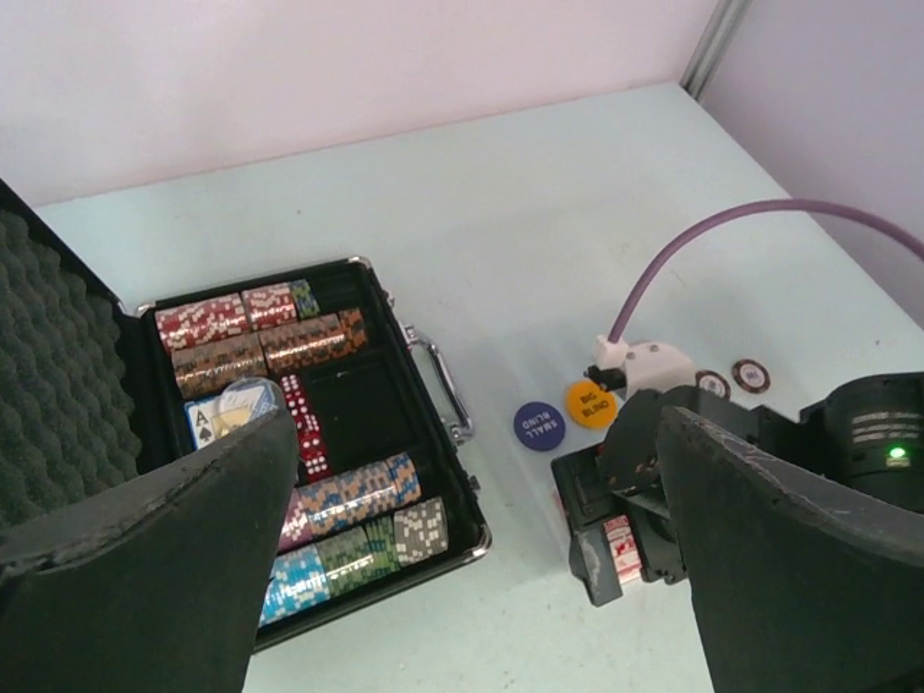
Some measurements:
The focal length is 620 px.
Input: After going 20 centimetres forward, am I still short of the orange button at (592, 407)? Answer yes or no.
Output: Yes.
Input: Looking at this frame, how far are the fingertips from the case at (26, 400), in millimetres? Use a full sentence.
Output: The gap between the jaw tips and the case at (26, 400) is about 309 millimetres.
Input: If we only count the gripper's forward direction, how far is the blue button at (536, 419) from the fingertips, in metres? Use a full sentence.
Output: The approach depth from the fingertips to the blue button at (536, 419) is about 0.229 metres.
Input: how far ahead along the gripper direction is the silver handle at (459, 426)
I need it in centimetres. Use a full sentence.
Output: To be level with the silver handle at (459, 426), the gripper must still advance 20.6 centimetres.
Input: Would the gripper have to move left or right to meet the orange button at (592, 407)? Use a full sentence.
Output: The lateral correction needed for the orange button at (592, 407) is to the right.
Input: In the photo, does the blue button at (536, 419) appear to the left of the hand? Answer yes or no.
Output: No.
